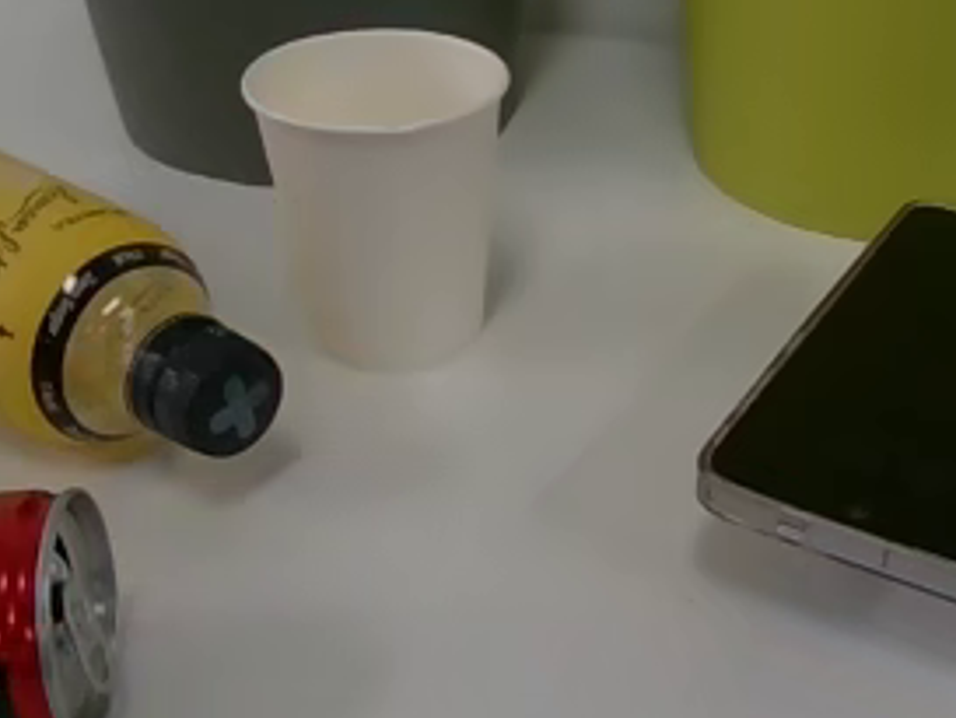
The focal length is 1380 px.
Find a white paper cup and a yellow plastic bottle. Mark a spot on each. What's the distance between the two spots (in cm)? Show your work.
White paper cup: at (379, 176), depth ~ 36.1 cm
Yellow plastic bottle: at (19, 295), depth ~ 33.3 cm
Offset in the image plane ~ 8.9 cm
Depth offset = 36.1 - 33.3 = 2.8 cm
Straight-line distance = sqrt(offset in the image plane**2 + depth offset**2) = sqrt(8.9**2 + 2.8**2) = 9.3 cm
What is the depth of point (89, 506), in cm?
29.5
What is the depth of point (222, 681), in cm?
30.4
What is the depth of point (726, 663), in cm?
31.5
